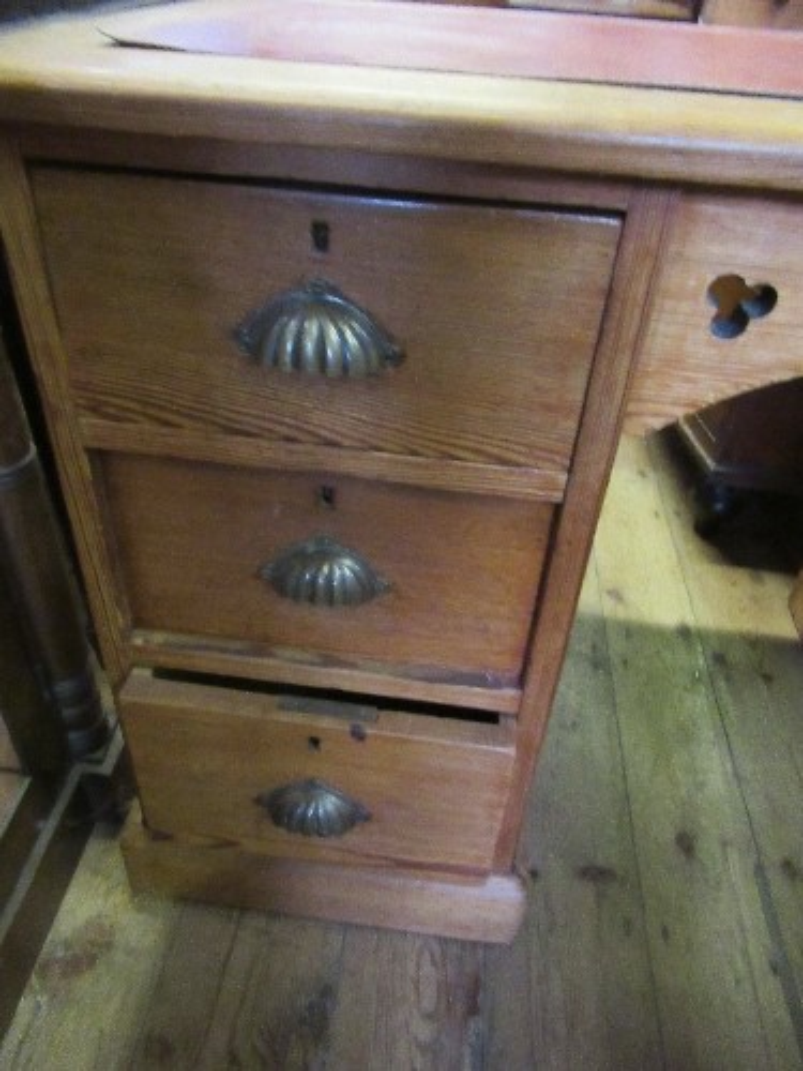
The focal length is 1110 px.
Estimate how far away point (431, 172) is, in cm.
61.1
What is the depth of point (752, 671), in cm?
140.4
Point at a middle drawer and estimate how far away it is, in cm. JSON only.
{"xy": [328, 566], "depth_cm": 77.3}
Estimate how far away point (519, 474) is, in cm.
71.2
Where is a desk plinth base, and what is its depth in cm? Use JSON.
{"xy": [324, 885], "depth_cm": 102.2}
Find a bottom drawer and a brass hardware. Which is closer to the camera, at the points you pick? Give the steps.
Bottom drawer: at (317, 774), depth: about 90.2 cm
Brass hardware: at (317, 335), depth: about 64.5 cm
Comparison: 64.5 < 90.2
Closer: brass hardware
